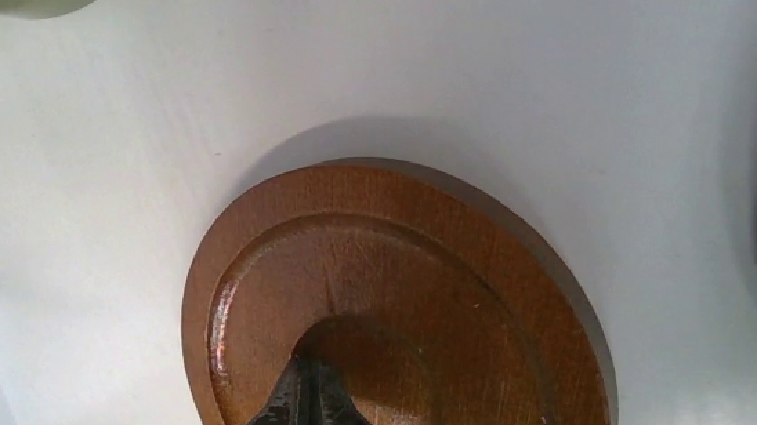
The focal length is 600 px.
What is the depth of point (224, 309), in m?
0.156
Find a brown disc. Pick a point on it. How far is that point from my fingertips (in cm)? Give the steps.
Where the fingertips would meet: at (310, 370), depth ≈ 14.9 cm
Brown disc: at (366, 268), depth ≈ 12.7 cm
Ahead = object depth - fingertip depth = 12.7 - 14.9 = -2.2 cm
Right of the fingertips ≈ 1.2 cm
Down from the fingertips ≈ -2.4 cm
Straight-line distance = √(ahead² + right² + down²) = √((-2.2)² + 1.2² + (-2.4)²) = 3.5 cm
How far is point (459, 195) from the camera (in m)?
0.116
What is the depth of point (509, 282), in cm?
11.3
